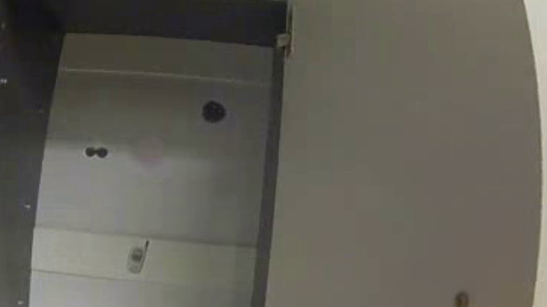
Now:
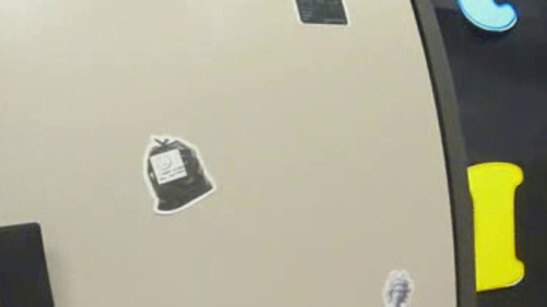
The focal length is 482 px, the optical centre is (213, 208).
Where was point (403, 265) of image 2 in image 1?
moved
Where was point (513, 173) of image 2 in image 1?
hidden
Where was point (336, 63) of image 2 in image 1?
moved
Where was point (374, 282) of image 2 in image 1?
moved
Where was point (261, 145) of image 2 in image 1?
moved
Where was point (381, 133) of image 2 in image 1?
moved
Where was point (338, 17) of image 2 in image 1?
moved
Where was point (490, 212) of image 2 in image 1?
hidden
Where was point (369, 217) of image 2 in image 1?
moved
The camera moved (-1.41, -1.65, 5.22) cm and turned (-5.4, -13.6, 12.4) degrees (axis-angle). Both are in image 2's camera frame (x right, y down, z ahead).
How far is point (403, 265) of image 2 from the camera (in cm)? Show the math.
In image 1: it moved, so can't triangulate
Estimated depth ~ 34.6 cm
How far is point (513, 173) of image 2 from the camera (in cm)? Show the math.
In image 1: hidden, so can't triangulate
Estimated depth ~ 89.6 cm
